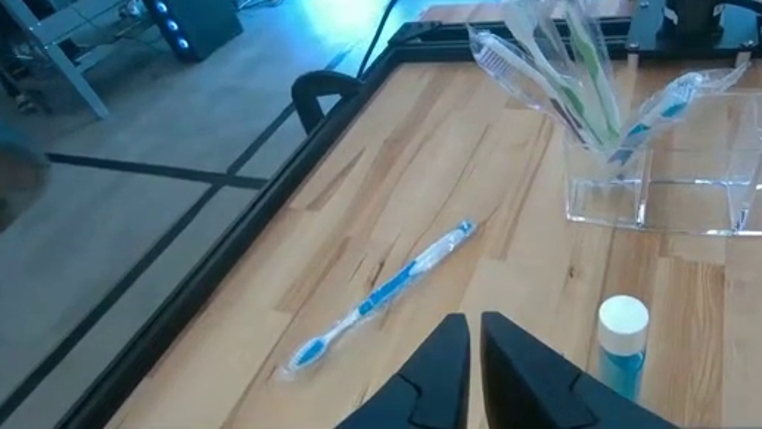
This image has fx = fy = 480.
Query: Fingertip proximity: the toothbrush at pixel (310, 353) or the white cap?
Result: the white cap
